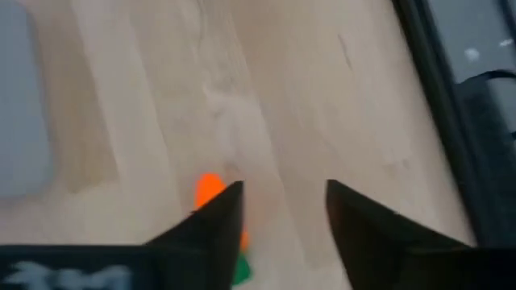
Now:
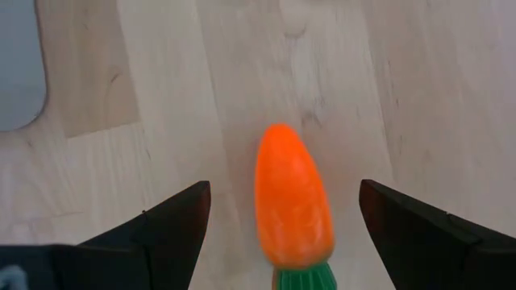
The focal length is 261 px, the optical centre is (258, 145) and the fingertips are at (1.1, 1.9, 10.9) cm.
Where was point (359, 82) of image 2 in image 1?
[260, 140]
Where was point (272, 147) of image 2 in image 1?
[204, 189]
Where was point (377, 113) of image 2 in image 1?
[273, 158]
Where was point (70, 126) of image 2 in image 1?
[72, 186]
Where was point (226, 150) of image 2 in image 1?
[179, 195]
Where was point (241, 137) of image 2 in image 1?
[188, 184]
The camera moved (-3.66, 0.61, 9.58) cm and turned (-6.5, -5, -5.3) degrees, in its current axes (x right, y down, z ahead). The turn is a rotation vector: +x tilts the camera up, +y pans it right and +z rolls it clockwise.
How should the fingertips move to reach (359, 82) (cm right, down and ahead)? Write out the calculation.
Match in image 1: (260, 140)
Lens distortion: small
Corrected for the turn = (260, 140) rotated by (6.5, 5, 5.3) degrees = (285, 111)
Parallax in x = 285 - 359 = -74 px
Pixels from centre = 285 - 258 = 27 px
Depth = (focal length × move right - pixels from centre × move ahead) / parallax = (261 × (-3.66) - 27 × 9.58) / (-74) = (-955.26 - 258.66) / (-74) = -1213.92 / (-74) = 16.4 cm
Right of the camera = (x - centre x) × depth / focal length = (359 - 258) × 16.4 / 261 = 6.3 cm
Down from the camera = (y - centre y) × depth / focal length = (82 - 145) × 16.4 / 261 = -4.0 cm
From the fingertips = (right, down, depth) - fingertips = (6.3, -4.0, 16.4) - (1.1, 1.9, 10.9) = (5.2, -5.9, 5.5) cm
Between the fingers? no
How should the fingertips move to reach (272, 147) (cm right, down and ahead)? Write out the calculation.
Match in image 1: (204, 189)
Lens distortion: small
Corrected for the turn = (204, 189) rotated by (6.5, 5, 5.3) degrees = (225, 155)
Parallax in x = 225 - 272 = -47 px
Pixels from centre = 225 - 258 = -33 px
Depth = (focal length × move right - pixels from centre × move ahead) / parallax = (261 × (-3.66) - (-33) × 9.58) / (-47) = (-955.26 - (-316.14)) / (-47) = -639.12 / (-47) = 13.6 cm
Right of the camera = (x - centre x) × depth / focal length = (272 - 258) × 13.6 / 261 = 0.7 cm
Down from the camera = (y - centre y) × depth / focal length = (147 - 145) × 13.6 / 261 = 0.1 cm
From the fingertips = (right, down, depth) - fingertips = (0.7, 0.1, 13.6) - (1.1, 1.9, 10.9) = (-0.4, -1.8, 2.7) cm
Between the fingers? no
